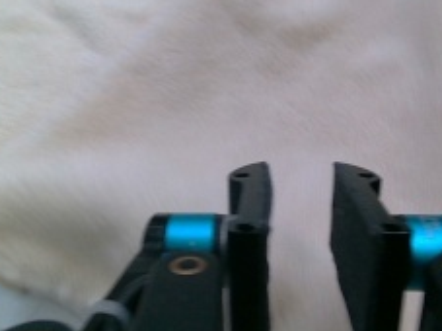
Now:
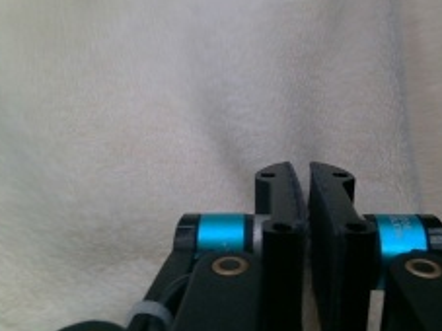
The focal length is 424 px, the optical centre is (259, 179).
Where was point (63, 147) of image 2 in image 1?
hidden
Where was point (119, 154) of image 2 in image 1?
hidden
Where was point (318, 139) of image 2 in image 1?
hidden
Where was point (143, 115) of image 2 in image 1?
hidden
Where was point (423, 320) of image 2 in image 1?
on the gripper
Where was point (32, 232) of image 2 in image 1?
hidden
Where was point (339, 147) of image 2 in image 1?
hidden
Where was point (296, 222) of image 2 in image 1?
on the gripper
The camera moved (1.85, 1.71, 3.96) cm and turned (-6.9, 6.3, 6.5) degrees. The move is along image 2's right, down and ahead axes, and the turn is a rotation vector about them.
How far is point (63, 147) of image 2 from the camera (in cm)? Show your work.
In image 1: hidden, so can't triangulate
Estimated depth ≈ 15.2 cm
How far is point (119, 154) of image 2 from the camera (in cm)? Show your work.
In image 1: hidden, so can't triangulate
Estimated depth ≈ 15.1 cm
